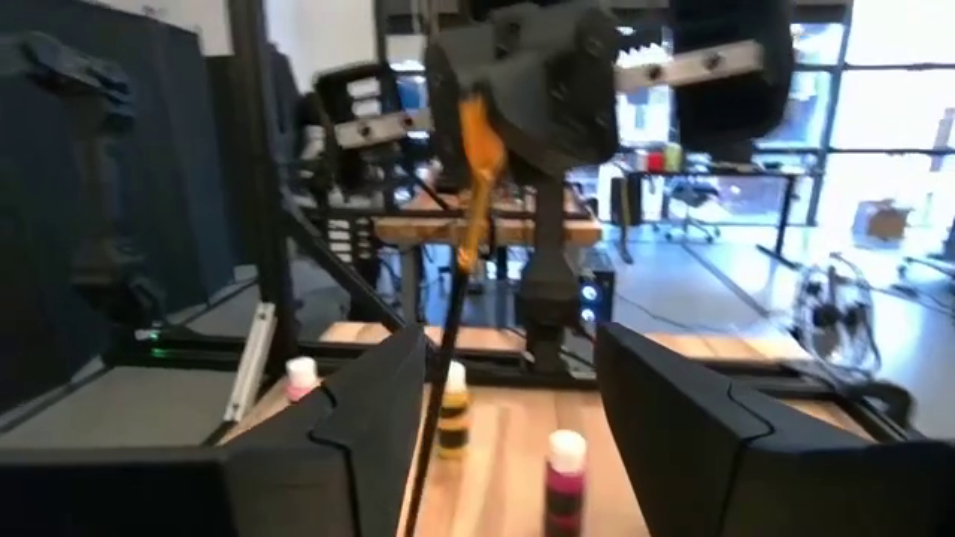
Q: Ignoring left-right and up-down, how far ahead of the fingers along the tool axis is the white cap near x=569, y=445? Give it in meters. Format: JSON
A: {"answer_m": 0.205}
Q: The white cap near x=569, y=445 - right of the hand or not? Format: JSON
A: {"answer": true}
Q: by how far is the white cap near x=569, y=445 above or below the gripper axis in the wrist cam image
Give it in meters. Format: JSON Use signs: + is up.
A: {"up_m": -0.207}
